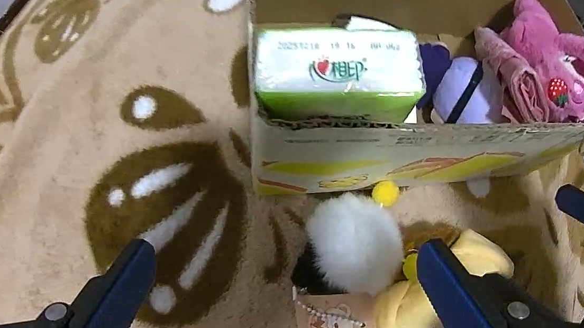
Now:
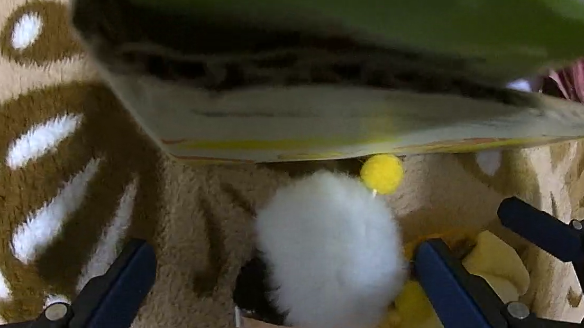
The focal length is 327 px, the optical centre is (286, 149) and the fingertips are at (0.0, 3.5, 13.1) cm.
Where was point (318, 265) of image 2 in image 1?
[344, 245]
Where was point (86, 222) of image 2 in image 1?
[191, 233]
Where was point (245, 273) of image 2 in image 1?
[298, 264]
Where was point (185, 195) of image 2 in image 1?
[260, 215]
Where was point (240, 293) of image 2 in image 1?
[295, 277]
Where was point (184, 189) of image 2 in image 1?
[260, 211]
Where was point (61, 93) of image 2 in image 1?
[176, 149]
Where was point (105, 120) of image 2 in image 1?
[207, 166]
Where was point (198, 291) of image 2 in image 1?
[267, 279]
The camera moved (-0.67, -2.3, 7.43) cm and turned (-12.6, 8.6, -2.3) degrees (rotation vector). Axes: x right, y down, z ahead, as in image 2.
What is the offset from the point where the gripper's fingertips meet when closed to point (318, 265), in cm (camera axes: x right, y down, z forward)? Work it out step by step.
In image 1: (344, 245)
Lens distortion: small
Without the rotation = (344, 245) rotated by (12.6, -8.6, 2.3) degrees = (291, 171)
Shift in y = 171 - 265 = -94 px
Pixels from centre = 171 - 149 = 22 px
Depth = (focal length * move down - pixels from centre * move ahead) / shift = (327 * (-2.3) - 22 * 7.43) / (-94) = (-752.1 - 163.46) / (-94) = -915.56 / (-94) = 9.7 cm
Right of the camera ≈ 1.0 cm
Down from the camera ≈ 3.6 cm
From the fingertips = (right, down, depth) - fingertips = (1.0, 3.6, 9.7) - (0.0, 3.5, 13.1) = (1.0, 0.1, -3.4) cm
Between the fingers? maybe
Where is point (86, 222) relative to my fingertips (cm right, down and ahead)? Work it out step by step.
In image 1: (191, 233)
Lens distortion: too large to triangulate
Estimated depth ≈ 11.2 cm
Right of the camera ≈ -8.1 cm
Down from the camera ≈ 3.0 cm
From the fingertips = (right, down, depth) - fingertips = (-8.1, 3.0, 11.2) - (0.0, 3.5, 13.1) = (-8.1, -0.5, -1.9) cm
Between the fingers? no
